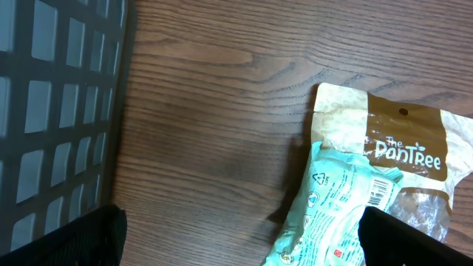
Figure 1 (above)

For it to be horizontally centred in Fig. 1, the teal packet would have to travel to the left.
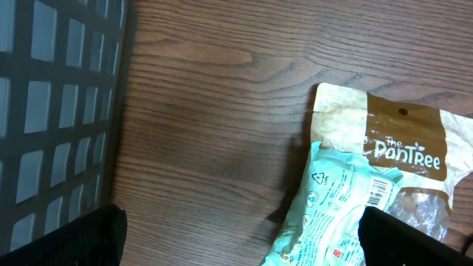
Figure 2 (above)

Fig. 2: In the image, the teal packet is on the right.
